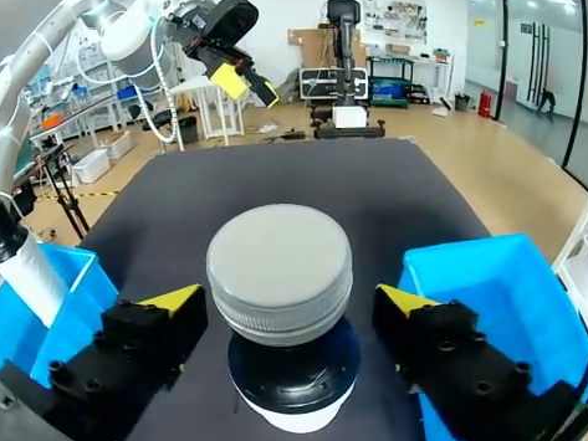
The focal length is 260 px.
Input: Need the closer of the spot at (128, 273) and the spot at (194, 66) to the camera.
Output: It looks like the spot at (128, 273) is nearer.
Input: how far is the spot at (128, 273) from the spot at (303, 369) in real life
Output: About 0.322 metres apart.
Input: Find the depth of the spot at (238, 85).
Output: Somewhere near 0.262 metres.
